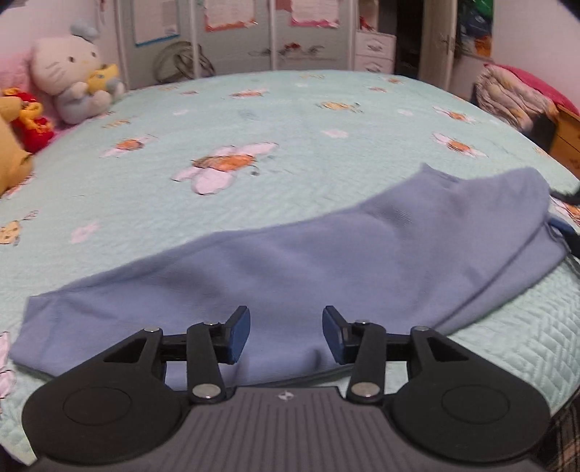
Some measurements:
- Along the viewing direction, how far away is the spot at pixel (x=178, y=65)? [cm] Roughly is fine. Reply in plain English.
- The camera sees the spot at pixel (x=178, y=65) at a depth of 189 centimetres.
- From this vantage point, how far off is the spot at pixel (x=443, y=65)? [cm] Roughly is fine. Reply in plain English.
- In this image, the depth of the spot at pixel (x=443, y=65) is roughly 194 centimetres.
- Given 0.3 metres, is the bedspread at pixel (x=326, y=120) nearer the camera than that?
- no
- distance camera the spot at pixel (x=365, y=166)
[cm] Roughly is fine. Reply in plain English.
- From where the picture was taken, the spot at pixel (x=365, y=166) is about 42 centimetres away.
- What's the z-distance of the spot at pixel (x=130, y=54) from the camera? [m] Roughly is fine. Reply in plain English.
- The spot at pixel (x=130, y=54) sits 1.70 metres from the camera.
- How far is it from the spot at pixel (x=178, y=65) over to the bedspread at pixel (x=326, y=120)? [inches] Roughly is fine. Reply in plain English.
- The distance of the spot at pixel (x=178, y=65) from the bedspread at pixel (x=326, y=120) is about 84 inches.
